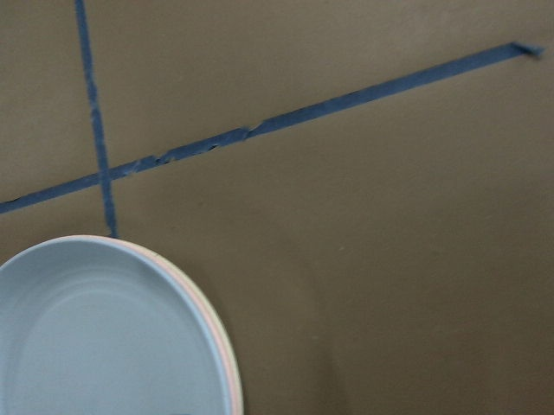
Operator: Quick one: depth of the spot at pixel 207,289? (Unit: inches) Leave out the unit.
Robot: 11.5
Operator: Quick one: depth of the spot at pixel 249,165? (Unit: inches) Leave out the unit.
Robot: 11.6
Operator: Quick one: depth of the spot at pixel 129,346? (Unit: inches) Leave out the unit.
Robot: 11.5
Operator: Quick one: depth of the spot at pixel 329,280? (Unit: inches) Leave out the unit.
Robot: 10.7
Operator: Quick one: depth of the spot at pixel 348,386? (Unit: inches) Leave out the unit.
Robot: 10.3
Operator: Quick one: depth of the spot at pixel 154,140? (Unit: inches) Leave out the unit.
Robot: 12.5
